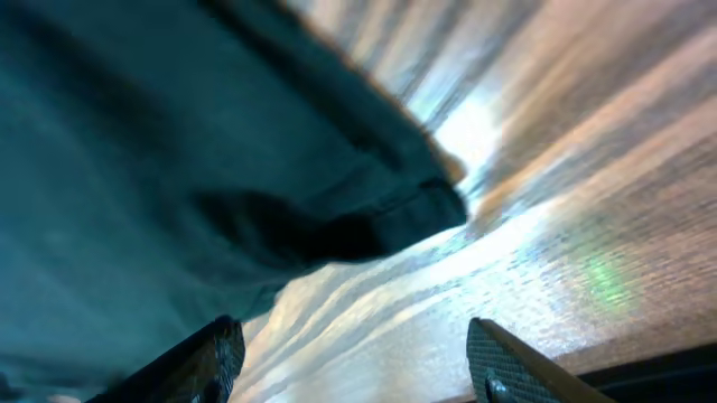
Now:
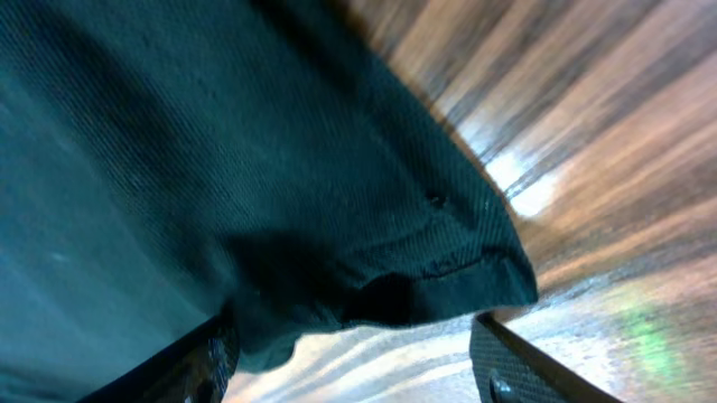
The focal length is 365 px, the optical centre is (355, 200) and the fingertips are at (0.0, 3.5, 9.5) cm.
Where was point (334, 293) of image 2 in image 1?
[295, 238]
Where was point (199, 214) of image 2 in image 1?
[172, 179]
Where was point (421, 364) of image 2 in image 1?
[390, 306]
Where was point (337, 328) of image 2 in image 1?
[304, 268]
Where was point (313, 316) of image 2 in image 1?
[282, 261]
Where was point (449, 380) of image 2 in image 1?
[418, 319]
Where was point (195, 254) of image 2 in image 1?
[173, 216]
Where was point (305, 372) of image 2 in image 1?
[292, 329]
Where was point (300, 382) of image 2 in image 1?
[290, 340]
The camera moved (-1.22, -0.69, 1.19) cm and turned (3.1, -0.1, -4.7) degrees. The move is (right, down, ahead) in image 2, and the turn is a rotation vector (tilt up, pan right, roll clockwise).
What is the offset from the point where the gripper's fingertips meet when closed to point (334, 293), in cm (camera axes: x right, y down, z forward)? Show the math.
In image 1: (295, 238)
Lens distortion: small
Without the rotation = (295, 238) rotated by (-3.1, 0.1, 4.7) degrees = (292, 253)
Shift in x = 292 - 334 = -42 px
Pixels from centre = 292 - 355 = -63 px
Depth = (focal length × move right - pixels from centre × move ahead) / shift = (365 × (-1.22) - (-63) × 1.19) / (-42) = (-445.3 - (-74.97)) / (-42) = -370.33 / (-42) = 8.8 cm
Right of the camera = (x - centre x) × depth / focal length = (334 - 355) × 8.8 / 365 = -0.5 cm
Down from the camera = (y - centre y) × depth / focal length = (293 - 200) × 8.8 / 365 = 2.2 cm
From the fingertips = (right, down, depth) - fingertips = (-0.5, 2.2, 8.8) - (0.0, 3.5, 9.5) = (-0.5, -1.3, -0.7) cm
Is that point where the fingertips would close? maybe
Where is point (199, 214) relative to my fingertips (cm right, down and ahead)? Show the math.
In image 1: (172, 179)
Lens distortion: small
Without the rotation = (172, 179) rotated by (-3.1, 0.1, 4.7) degrees = (175, 184)
Shift in y = 184 - 214 = -30 px
Pixels from centre = 184 - 200 = -16 px
Depth = (focal length × move down - pixels from centre × move ahead) / shift = (365 × (-0.69) - (-16) × 1.19) / (-30) = (-251.85 - (-19.04)) / (-30) = -232.81 / (-30) = 7.8 cm
Right of the camera = (x - centre x) × depth / focal length = (199 - 355) × 7.8 / 365 = -3.3 cm
Down from the camera = (y - centre y) × depth / focal length = (214 - 200) × 7.8 / 365 = 0.3 cm
From the fingertips = (right, down, depth) - fingertips = (-3.3, 0.3, 7.8) - (0.0, 3.5, 9.5) = (-3.3, -3.2, -1.7) cm
Is that point where the fingertips would close? no
